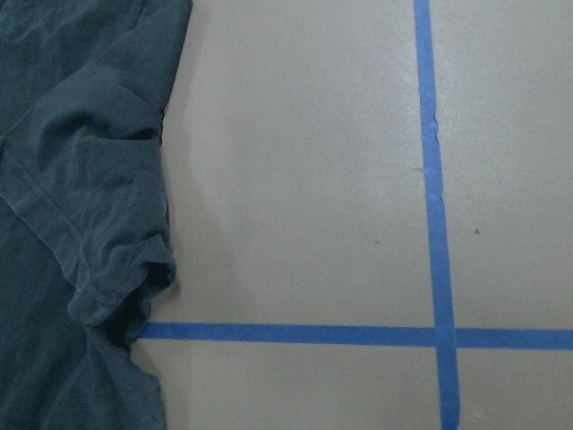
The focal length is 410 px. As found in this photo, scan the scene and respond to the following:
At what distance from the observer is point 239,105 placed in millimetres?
286

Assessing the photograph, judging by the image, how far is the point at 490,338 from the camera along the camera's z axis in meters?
0.213

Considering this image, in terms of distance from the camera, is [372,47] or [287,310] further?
[372,47]

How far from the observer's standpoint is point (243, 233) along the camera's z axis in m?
0.257

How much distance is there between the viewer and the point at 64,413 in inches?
9.36

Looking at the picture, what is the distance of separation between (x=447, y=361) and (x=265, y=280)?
107 millimetres

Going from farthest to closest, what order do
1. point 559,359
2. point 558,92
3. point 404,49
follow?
point 404,49 > point 558,92 > point 559,359

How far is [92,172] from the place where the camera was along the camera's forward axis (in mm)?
268

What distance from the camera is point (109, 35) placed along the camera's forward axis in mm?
323

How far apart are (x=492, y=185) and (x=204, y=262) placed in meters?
0.176

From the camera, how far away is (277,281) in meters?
0.244

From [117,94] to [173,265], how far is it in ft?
0.423

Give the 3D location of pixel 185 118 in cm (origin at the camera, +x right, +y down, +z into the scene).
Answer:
(-7.2, -6.7, 29.2)

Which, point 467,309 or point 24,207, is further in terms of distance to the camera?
point 24,207

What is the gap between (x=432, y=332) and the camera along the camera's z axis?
220mm

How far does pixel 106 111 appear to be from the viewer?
276mm

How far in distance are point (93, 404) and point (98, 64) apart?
0.235 metres

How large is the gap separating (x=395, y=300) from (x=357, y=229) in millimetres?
45

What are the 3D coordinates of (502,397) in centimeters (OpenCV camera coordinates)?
(10.7, 9.1, 20.5)

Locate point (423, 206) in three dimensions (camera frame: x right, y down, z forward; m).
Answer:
(0.079, -0.004, 0.240)

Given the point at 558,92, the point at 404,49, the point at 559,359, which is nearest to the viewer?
the point at 559,359

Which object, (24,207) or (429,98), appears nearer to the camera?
(429,98)

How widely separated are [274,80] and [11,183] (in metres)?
0.204
